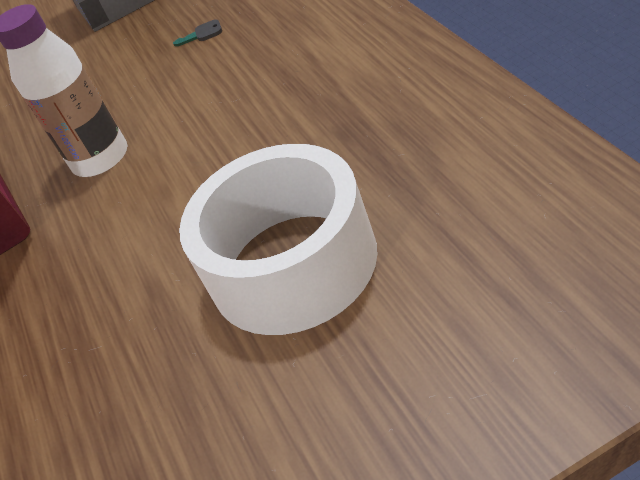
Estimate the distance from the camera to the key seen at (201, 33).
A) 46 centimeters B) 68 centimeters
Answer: B
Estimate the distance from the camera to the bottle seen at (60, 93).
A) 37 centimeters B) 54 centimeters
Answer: B
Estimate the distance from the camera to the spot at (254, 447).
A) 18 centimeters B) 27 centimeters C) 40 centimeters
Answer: C
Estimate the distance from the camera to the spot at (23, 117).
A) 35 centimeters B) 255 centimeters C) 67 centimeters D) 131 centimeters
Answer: C
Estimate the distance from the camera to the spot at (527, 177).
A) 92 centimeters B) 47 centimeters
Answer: B
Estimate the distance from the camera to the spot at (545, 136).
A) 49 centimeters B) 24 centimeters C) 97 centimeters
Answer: A
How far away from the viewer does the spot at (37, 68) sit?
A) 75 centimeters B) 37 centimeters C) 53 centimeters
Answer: C
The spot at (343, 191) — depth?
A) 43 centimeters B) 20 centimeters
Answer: A
